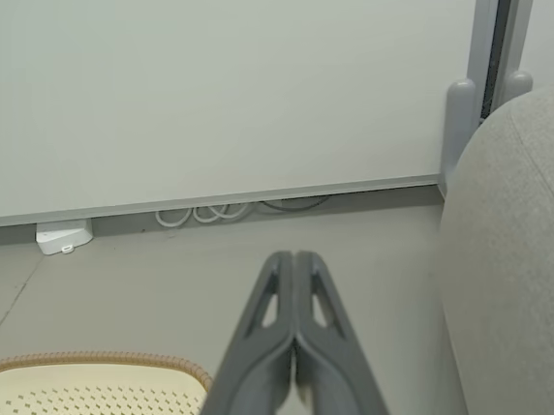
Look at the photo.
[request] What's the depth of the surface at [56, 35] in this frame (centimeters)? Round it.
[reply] Depth: 65 cm.
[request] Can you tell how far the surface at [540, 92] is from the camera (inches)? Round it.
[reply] Maybe 17 in.
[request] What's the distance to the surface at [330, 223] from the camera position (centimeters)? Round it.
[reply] I'd say 84 cm.
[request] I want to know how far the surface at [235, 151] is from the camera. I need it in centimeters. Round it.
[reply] Estimated at 76 cm.
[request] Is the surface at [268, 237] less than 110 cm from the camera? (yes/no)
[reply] yes
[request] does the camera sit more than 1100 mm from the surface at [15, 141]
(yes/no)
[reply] no
